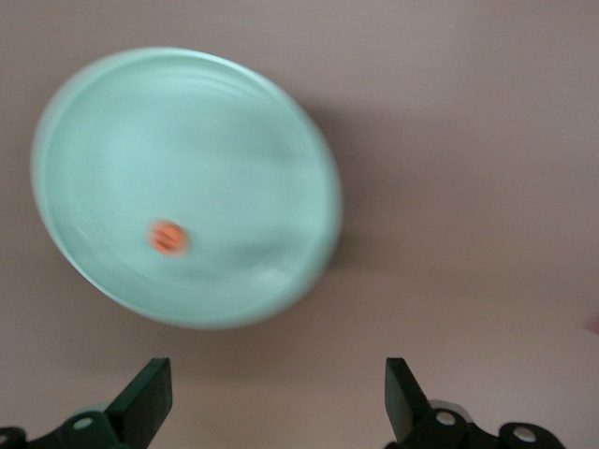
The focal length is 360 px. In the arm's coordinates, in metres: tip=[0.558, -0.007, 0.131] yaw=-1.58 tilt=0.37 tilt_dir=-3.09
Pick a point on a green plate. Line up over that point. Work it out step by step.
Green plate: pixel (159, 142)
Going straight down, the gripper lands at: (283, 237)
Offset right in the image: about -0.084 m
Offset up in the image: about 0.073 m
Image right, in the arm's axes = (cos(yaw), sin(yaw)) = (cos(-1.58), sin(-1.58)) = (-0.009, -1.000)
Image up, in the arm's axes = (-sin(yaw), cos(yaw)) = (1.000, -0.009)
Move = offset right * image right + offset up * image up = -0.084 * (-0.009, -1.000) + 0.073 * (1.000, -0.009) = (0.074, 0.083) m
Goal = tip + move = (0.558, -0.007) + (0.074, 0.083) = (0.632, 0.076) m
Distance to move = sqrt(0.074^2 + 0.083^2) = 0.111 m
Lined up before moving (within 0.02 m)? 0.111 >= 0.02, so no
